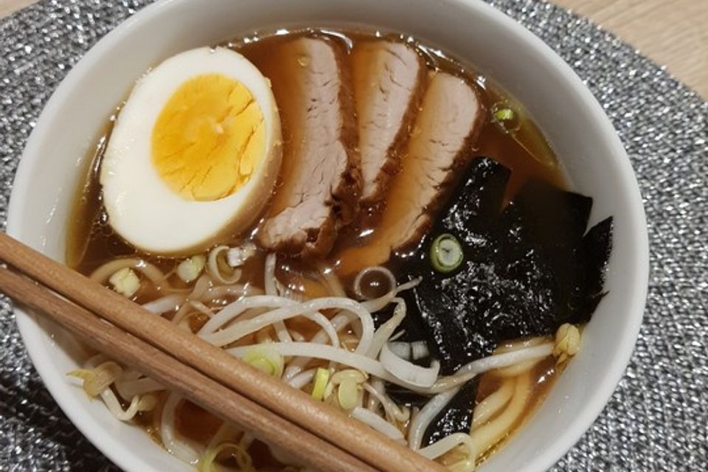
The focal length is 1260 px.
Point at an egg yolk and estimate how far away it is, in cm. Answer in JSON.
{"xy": [209, 137], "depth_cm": 32.7}
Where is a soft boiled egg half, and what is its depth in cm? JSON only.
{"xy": [192, 153], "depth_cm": 32.6}
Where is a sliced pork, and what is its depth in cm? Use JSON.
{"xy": [313, 147], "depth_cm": 33.4}
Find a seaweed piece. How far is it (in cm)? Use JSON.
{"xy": [506, 268], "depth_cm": 32.2}
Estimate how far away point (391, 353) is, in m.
0.311
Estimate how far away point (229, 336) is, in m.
0.311
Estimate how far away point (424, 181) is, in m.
0.334
